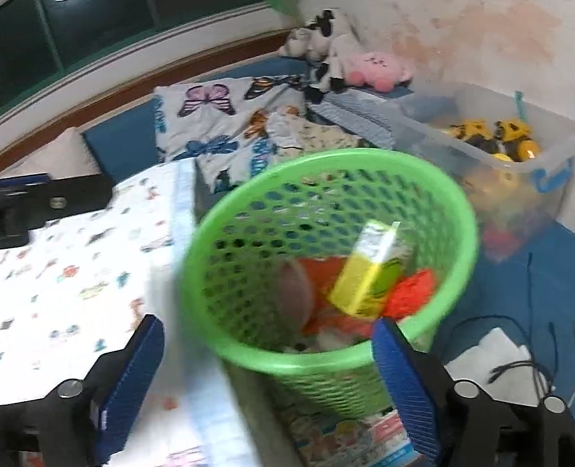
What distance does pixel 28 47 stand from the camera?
1.425 metres

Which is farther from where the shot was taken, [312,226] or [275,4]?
[275,4]

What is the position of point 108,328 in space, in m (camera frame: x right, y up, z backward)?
(-0.185, -0.099, -0.305)

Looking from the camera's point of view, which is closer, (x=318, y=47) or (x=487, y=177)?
(x=487, y=177)

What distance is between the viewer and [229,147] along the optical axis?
1.175 meters

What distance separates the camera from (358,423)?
39.3cm

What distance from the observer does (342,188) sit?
40.3 centimetres

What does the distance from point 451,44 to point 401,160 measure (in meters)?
0.730

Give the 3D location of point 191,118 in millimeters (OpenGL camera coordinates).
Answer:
(-355, 430, -1168)

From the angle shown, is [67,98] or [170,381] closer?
[170,381]

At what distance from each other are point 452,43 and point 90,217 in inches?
39.49

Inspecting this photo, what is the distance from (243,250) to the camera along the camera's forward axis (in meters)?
0.397

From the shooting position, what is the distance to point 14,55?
140.3 centimetres

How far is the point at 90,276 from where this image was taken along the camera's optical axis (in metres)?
0.389

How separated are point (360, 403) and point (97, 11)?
231.5 cm

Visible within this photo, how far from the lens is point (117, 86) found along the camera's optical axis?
162.1 centimetres

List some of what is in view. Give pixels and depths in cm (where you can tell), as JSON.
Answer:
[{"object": "yellow drink carton", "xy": [366, 273], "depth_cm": 33.7}, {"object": "clear toy bin", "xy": [534, 158]}, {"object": "green mesh basket", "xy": [457, 212]}]

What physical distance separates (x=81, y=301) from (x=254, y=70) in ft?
3.990
